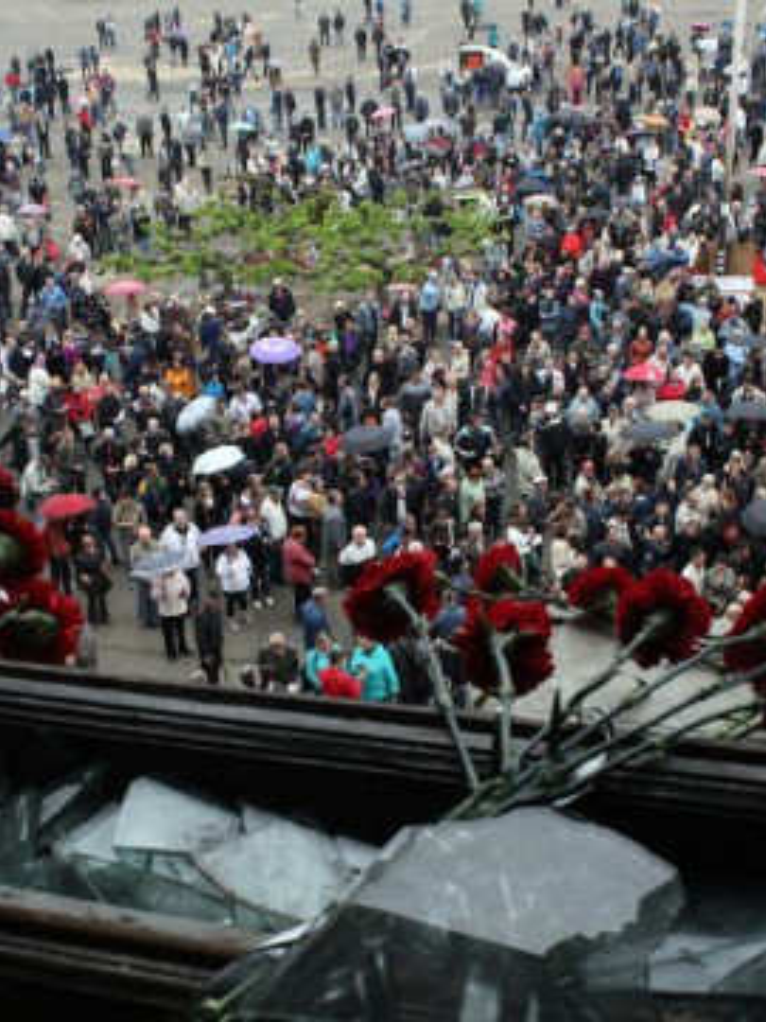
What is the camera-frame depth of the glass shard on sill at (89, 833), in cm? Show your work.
Edge pixels: (53, 847), (114, 848)
True span parallel to the image plane ~ 14.0 cm
Span in the image = sqrt((114 - 53)**2 + (848 - 847)**2) = 61 px
Focal length ~ 1500 px
Depth = focal length * true span / span in the image = 1500 * 14.0 / 61 = 344.3 cm
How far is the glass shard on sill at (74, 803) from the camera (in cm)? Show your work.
Edge pixels: (30, 835), (108, 771)
True span parallel to the image plane ~ 24.2 cm
Span in the image = sqrt((108 - 30)**2 + (835 - 771)**2) = 101 px
Depth = focal length * true span / span in the image = 1500 * 24.2 / 101 = 359.4 cm
